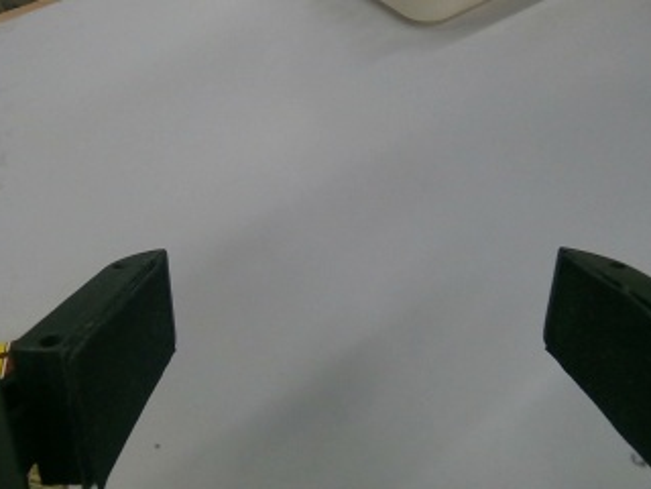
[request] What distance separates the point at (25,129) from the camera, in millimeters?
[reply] 240 mm
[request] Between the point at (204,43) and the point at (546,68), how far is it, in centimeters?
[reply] 20.3 cm
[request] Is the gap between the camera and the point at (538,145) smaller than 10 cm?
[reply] no
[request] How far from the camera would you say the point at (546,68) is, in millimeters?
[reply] 240 mm
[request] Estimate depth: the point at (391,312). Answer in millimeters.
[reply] 163 mm
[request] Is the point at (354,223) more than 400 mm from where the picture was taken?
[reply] no
